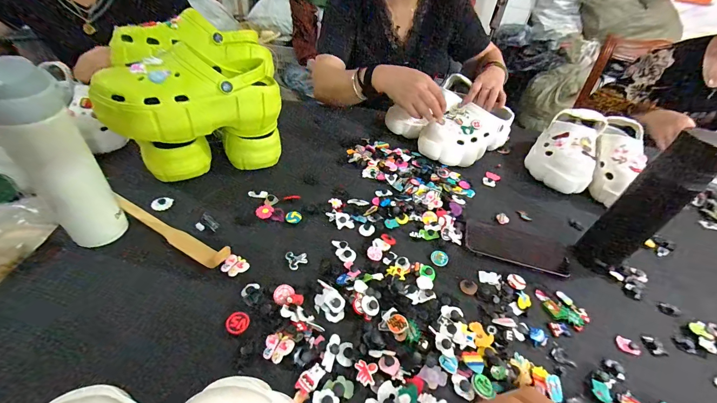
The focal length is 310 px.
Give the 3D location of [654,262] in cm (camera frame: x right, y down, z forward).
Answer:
(51.3, 10.6, 53.1)

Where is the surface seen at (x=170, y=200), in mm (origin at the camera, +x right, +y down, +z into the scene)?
(-297, -2, 483)

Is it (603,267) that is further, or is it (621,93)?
(621,93)

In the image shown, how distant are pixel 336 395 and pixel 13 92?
44.9 centimetres

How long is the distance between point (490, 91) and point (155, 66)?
0.664 m

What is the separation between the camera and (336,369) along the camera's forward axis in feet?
1.105

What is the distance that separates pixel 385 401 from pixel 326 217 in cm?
27.5

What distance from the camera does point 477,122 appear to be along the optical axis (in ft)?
2.219

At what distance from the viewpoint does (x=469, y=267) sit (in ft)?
1.551

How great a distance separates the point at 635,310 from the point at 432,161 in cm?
40.9

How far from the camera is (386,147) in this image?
69.1 cm

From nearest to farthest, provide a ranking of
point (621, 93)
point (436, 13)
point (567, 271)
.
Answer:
point (567, 271), point (436, 13), point (621, 93)

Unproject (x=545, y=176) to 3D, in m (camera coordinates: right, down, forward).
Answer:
(0.384, -0.050, 0.627)

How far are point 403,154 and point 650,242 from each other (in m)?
0.477

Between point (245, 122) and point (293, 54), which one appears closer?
point (245, 122)

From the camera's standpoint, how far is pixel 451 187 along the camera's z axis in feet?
1.963

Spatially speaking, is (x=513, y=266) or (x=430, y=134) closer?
(x=513, y=266)

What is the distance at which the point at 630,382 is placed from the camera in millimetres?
370

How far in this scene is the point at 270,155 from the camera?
57.7 cm

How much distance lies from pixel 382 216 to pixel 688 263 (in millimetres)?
545

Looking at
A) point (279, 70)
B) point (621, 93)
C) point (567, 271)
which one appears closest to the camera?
point (567, 271)

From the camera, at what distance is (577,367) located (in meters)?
0.376

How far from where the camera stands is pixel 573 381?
360 mm
